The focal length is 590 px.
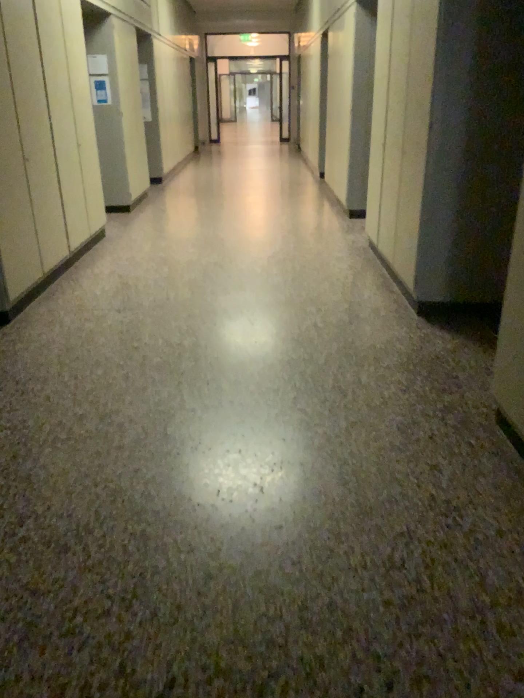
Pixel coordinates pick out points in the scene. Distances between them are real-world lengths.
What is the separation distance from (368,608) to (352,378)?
57.4 inches

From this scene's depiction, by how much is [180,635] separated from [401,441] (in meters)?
1.25

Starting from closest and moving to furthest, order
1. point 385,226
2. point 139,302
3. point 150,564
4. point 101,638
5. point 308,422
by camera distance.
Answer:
point 101,638 < point 150,564 < point 308,422 < point 139,302 < point 385,226

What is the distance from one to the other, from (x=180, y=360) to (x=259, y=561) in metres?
1.57

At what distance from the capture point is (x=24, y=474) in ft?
7.55

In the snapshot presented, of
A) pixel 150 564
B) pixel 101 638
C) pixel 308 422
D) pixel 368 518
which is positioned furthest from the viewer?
pixel 308 422

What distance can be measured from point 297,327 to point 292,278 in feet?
3.39

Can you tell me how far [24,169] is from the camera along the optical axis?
390 centimetres

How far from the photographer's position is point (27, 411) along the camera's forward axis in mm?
2744

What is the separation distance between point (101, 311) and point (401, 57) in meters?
2.63

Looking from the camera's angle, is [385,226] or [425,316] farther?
[385,226]

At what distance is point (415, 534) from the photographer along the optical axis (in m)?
1.94

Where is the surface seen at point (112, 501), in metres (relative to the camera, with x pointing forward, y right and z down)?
(2.13, -0.54, 0.58)

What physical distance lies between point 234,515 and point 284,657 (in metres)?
0.59

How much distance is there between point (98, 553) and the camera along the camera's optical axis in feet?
6.19

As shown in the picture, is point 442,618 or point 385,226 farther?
point 385,226

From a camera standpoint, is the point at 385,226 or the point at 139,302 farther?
the point at 385,226

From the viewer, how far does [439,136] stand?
3.37m

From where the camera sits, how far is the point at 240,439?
2.51 metres

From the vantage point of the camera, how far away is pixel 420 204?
354cm

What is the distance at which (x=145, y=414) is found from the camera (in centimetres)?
270

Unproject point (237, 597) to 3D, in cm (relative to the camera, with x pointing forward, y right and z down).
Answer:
(171, -7, 75)

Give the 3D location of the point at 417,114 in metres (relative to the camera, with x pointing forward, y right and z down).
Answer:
(3.56, 0.95, -1.38)
